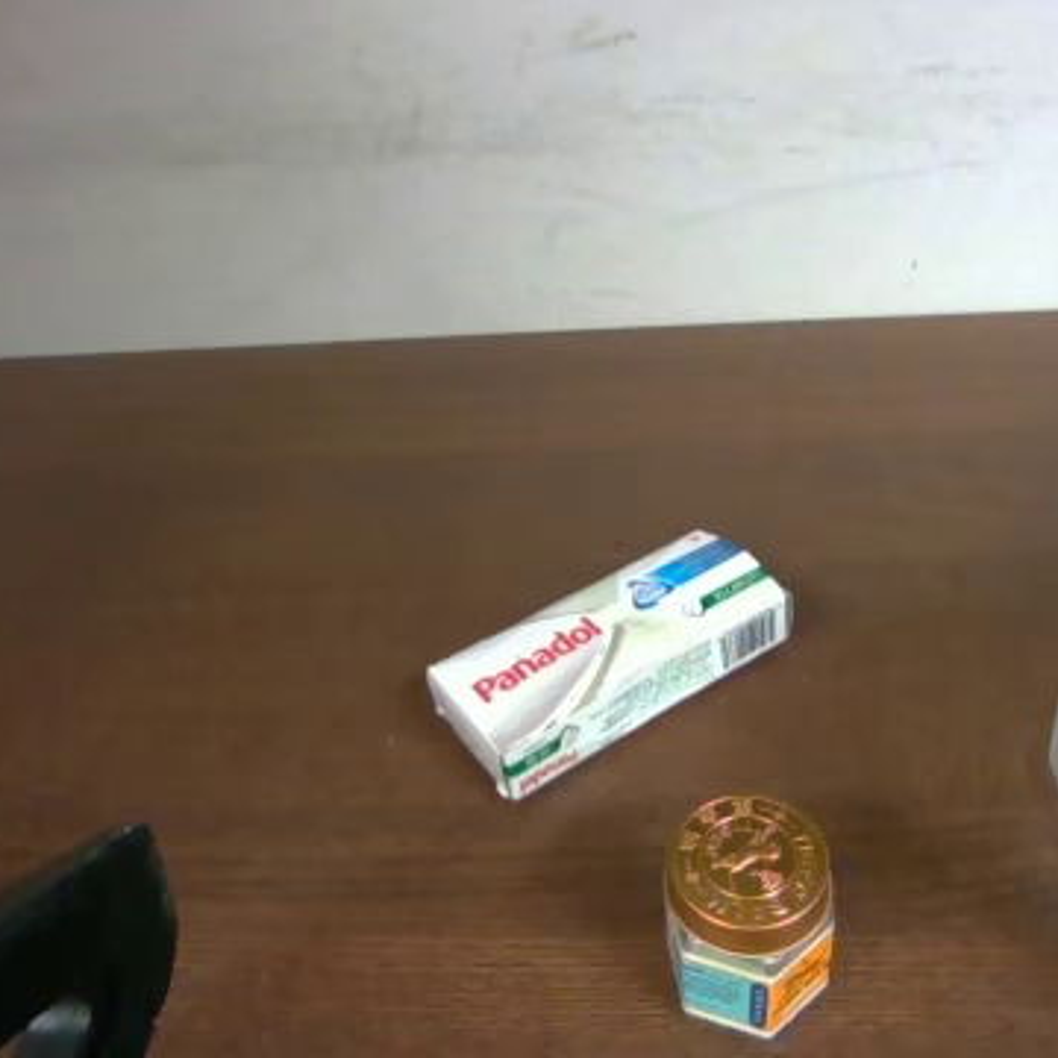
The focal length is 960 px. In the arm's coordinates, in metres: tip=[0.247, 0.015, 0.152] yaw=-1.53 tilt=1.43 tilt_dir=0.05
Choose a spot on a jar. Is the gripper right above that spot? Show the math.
Jar: pixel (745, 865)
Going straight down, the gripper lands: below the picture
Offset right in the picture ≈ 0.019 m
Offset up in the picture ≈ 0.081 m
Picture right, in the arm's axes = (cos(yaw), sin(yaw)) = (cos(-1.53), sin(-1.53)) = (0.041, -0.999)
Picture up, in the arm's axes = (-sin(yaw), cos(yaw)) = (0.999, 0.041)
Move = offset right · picture right + offset up · picture up = 0.019 · (0.041, -0.999) + 0.081 · (0.999, 0.041) = (0.082, -0.016) m
Goal = tip + move = (0.247, 0.015) + (0.082, -0.016) = (0.329, -0.001) m
Distance to move = √(0.082² + (-0.016)²) = 0.084 m
Lined up (within 0.02 m)? 0.084 ≥ 0.02, so no
